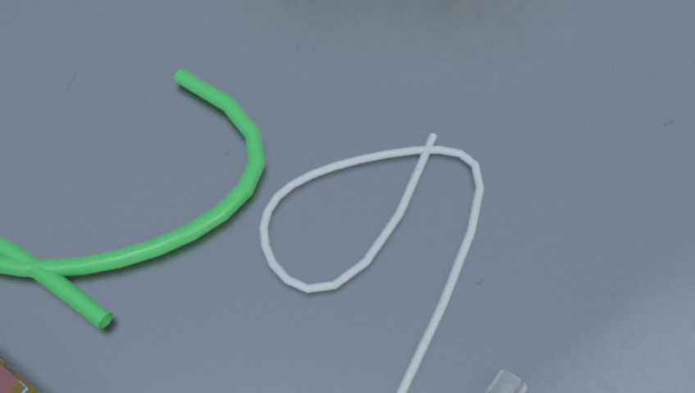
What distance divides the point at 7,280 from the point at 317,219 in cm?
12.0

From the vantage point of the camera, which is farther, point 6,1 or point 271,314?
point 6,1

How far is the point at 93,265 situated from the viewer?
0.286 m

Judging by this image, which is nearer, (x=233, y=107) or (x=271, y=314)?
(x=271, y=314)

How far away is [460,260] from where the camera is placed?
0.287m

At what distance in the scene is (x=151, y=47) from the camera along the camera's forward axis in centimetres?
34.5

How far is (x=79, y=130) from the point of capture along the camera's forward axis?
324mm

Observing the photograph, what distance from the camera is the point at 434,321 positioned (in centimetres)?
27.5

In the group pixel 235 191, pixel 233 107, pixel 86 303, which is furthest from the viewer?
pixel 233 107

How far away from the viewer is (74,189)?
0.309 m

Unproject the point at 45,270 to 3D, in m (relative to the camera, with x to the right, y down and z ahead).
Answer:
(-0.112, 0.028, 0.285)

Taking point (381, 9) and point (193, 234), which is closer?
point (193, 234)

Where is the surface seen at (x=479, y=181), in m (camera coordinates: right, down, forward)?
(0.052, -0.006, 0.304)

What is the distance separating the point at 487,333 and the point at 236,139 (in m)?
0.129

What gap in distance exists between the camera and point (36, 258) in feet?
0.947

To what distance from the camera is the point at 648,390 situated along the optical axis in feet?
0.870

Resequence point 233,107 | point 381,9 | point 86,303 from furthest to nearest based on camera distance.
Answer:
point 381,9 → point 233,107 → point 86,303

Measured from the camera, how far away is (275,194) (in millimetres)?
303

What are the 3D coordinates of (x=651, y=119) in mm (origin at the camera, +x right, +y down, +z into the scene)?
(128, -32, 321)

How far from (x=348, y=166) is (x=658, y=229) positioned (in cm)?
12.3

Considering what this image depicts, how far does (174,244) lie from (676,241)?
0.192 meters

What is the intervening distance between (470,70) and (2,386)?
8.68 inches

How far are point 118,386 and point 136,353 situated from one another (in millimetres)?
13
